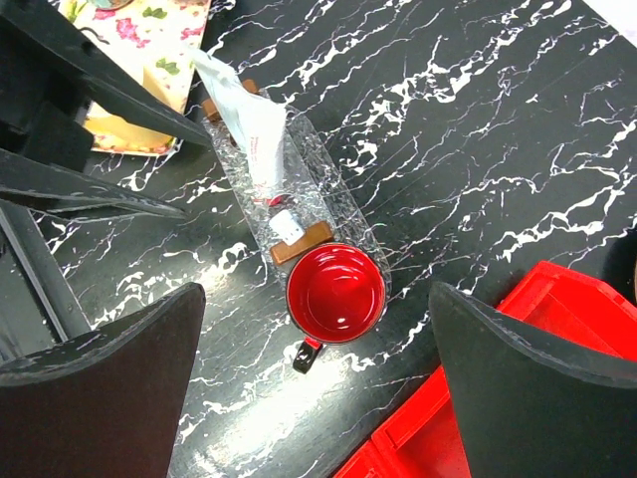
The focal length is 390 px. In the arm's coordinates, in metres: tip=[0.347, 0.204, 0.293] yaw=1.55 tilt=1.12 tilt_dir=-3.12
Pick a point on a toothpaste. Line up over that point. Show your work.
Toothpaste: pixel (257, 134)
Spot straight below the gripper: (343, 322)
Offset right in the picture ~ -0.062 m
Offset up in the picture ~ 0.144 m
Picture right, in the arm's axes = (cos(yaw), sin(yaw)) = (cos(1.55), sin(1.55)) = (0.021, 1.000)
Picture up, in the arm's axes = (-sin(yaw), cos(yaw)) = (-1.000, 0.021)
Move = offset right * picture right + offset up * picture up = -0.062 * (0.021, 1.000) + 0.144 * (-1.000, 0.021) = (-0.145, -0.059) m
New position = tip + move = (0.347, 0.204) + (-0.145, -0.059) = (0.202, 0.145) m
Length of the move = sqrt((-0.145)**2 + (-0.059)**2) = 0.157 m
Already lined up (within 0.02 m)? 0.157 >= 0.02, so no
